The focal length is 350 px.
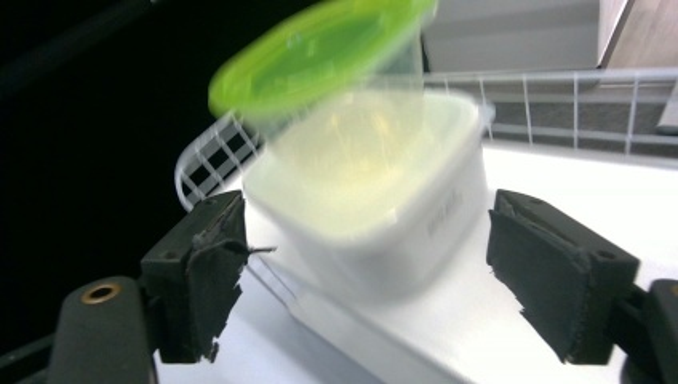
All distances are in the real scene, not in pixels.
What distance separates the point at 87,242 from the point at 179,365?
753mm

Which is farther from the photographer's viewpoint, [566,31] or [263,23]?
[566,31]

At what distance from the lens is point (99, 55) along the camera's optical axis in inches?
35.97

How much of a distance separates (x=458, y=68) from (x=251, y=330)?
179.7 cm

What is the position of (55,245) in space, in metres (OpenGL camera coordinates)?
(-0.791, -0.151, -0.963)

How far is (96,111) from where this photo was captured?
3.084 feet

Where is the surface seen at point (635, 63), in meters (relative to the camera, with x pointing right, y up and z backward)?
(1.246, 0.538, -1.447)

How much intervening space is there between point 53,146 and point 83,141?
0.067 meters

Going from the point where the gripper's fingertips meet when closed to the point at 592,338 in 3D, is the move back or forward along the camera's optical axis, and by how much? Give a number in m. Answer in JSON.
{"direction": "back", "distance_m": 0.040}

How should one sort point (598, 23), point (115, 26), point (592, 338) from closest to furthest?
point (592, 338)
point (115, 26)
point (598, 23)

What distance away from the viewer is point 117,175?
101.4 centimetres

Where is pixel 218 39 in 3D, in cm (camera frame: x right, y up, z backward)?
(-38.3, 48.6, -110.3)

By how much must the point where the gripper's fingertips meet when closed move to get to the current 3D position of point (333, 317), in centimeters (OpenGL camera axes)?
(-1.5, -14.3, -30.1)

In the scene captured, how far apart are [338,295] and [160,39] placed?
1066mm

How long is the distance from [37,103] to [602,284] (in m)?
1.149

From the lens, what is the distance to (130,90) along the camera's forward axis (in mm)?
978

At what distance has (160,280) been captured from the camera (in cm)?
7.0

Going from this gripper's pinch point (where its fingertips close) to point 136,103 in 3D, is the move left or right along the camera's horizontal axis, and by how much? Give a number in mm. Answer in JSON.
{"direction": "left", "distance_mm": 591}

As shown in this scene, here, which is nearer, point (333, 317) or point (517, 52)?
point (333, 317)

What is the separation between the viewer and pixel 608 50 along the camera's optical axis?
1.530 meters

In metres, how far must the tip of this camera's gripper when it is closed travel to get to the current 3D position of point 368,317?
0.099

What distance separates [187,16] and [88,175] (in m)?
0.542

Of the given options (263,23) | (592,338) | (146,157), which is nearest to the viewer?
(592,338)

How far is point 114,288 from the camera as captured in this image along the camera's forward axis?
0.223ft

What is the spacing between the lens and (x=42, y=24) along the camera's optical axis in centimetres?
83.1

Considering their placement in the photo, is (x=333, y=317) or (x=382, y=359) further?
(x=333, y=317)

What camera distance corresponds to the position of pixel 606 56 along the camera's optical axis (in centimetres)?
152.0
